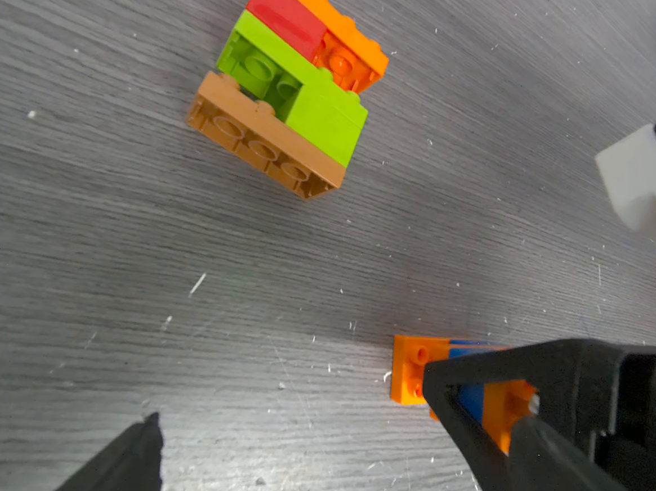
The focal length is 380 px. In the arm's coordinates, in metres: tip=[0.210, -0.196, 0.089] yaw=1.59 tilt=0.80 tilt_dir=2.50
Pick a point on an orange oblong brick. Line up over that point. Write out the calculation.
Orange oblong brick: at (235, 121)
Where the gripper would land: (232, 383)
Gap right in the picture ≈ -0.011 m
Gap up in the picture ≈ 0.095 m
Picture right, in the arm's axes = (cos(yaw), sin(yaw)) = (cos(1.59), sin(1.59)) = (-0.019, 1.000)
Picture up, in the arm's axes = (-sin(yaw), cos(yaw)) = (-1.000, -0.019)
Move = gap right × picture right + gap up × picture up = -0.011 × (-0.019, 1.000) + 0.095 × (-1.000, -0.019) = (-0.095, -0.013) m
Target = tip + move = (0.210, -0.196) + (-0.095, -0.013) = (0.115, -0.209) m
Length of the move = √((-0.095)² + (-0.013)²) = 0.096 m
Lined up before moving (within 0.02 m)? 0.096 ≥ 0.02, so no
